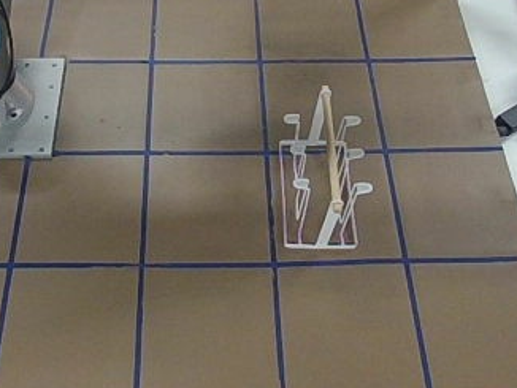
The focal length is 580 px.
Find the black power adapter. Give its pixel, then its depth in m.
(505, 122), 1.270 m
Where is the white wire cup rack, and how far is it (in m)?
(319, 192), 1.132 m
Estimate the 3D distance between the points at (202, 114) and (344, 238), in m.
0.39
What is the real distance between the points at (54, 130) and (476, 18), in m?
1.07
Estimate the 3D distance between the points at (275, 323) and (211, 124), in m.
0.44
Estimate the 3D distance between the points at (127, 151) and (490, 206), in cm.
71.6
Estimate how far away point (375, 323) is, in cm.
100.6
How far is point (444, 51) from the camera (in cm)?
130.8
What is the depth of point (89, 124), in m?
1.22
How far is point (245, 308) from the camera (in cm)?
102.4
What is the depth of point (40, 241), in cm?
108.7
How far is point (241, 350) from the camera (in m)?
0.99
